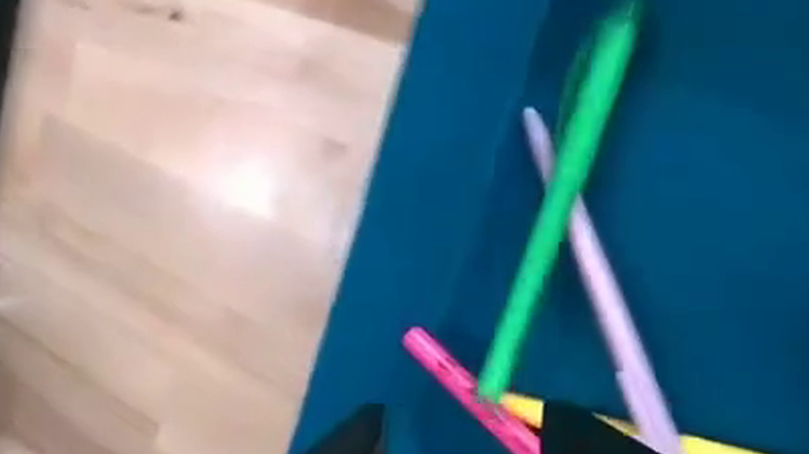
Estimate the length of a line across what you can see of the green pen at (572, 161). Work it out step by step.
True size ≈ 14.1 cm
Edge pixels: (487, 400), (630, 1)
Size in pixels = √((630 - 487)² + (400 - 1)²) = 424 px
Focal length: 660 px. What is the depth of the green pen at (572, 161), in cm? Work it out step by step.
Distance = focal length × true size / size in pixels = 660 × 14.1 / 424 = 21.9 cm
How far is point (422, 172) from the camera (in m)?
0.207
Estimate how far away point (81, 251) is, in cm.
34.9
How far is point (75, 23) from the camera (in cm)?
33.6
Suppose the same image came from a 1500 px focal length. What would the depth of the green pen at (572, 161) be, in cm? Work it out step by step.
Distance = focal length × true size / size in pixels = 1500 × 14.1 / 424 = 49.9 cm
